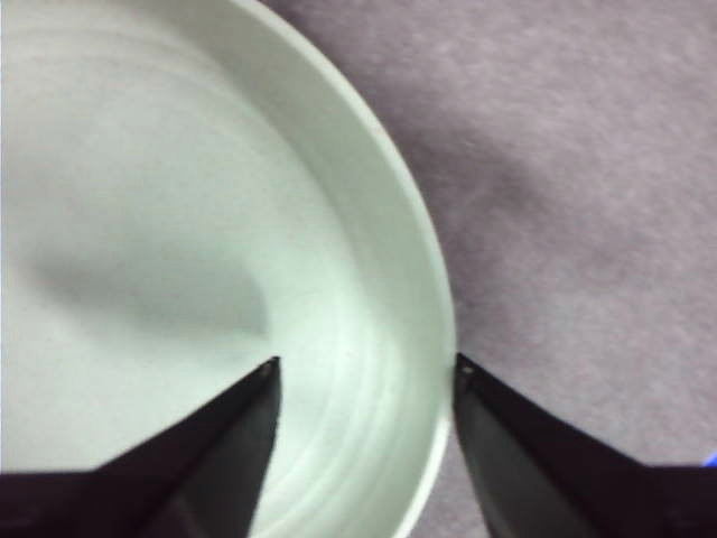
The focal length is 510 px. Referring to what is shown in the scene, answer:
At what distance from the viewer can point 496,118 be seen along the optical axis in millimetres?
144

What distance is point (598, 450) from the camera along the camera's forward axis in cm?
7.3

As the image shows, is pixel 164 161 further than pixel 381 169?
Yes

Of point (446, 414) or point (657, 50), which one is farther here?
point (657, 50)

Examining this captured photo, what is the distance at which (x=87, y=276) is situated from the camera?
0.152 meters

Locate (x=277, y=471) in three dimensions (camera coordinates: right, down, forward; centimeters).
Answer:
(-1.4, 3.2, 8.1)

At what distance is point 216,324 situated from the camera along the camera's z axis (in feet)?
0.500

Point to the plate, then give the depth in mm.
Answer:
(167,225), 148 mm

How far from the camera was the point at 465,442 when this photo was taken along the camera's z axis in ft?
0.285

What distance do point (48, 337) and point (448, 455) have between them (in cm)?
13.0

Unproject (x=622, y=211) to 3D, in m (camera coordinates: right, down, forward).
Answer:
(0.074, -0.017, 0.148)

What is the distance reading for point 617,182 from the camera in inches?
5.78

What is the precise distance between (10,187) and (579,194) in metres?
0.165

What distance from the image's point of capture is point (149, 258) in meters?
0.150

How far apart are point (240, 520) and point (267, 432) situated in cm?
2.5

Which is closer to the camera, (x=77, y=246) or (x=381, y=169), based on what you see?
(x=381, y=169)

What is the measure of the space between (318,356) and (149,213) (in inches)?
2.53

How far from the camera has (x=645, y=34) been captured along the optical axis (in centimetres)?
14.0
